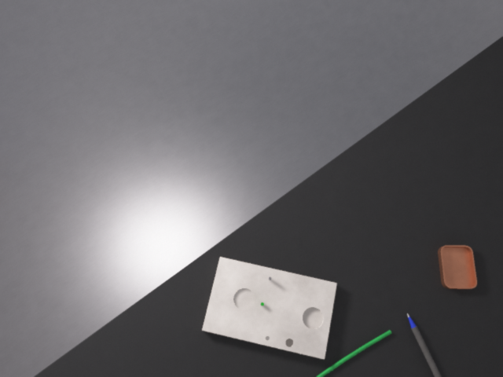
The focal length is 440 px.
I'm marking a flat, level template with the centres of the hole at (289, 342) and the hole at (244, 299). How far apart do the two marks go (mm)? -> Roughly 100 mm
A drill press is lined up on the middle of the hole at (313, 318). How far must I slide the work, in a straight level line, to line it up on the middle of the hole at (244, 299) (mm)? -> Roughly 117 mm
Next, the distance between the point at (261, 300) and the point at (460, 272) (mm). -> Roughly 345 mm
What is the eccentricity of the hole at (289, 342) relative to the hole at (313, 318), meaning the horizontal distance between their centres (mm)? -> Roughly 55 mm
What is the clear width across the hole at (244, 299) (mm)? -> Roughly 35 mm
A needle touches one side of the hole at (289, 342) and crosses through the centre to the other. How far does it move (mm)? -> Roughly 13 mm
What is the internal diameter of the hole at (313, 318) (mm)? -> Roughly 35 mm
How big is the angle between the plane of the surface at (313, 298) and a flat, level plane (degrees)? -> Roughly 0°
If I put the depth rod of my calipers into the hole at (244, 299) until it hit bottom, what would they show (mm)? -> Roughly 4 mm
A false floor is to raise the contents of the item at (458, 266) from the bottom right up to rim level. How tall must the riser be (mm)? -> Roughly 10 mm
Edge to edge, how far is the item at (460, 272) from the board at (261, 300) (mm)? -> Roughly 181 mm
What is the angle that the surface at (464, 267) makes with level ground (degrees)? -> Roughly 0°
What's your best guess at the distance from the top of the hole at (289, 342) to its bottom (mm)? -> Roughly 9 mm
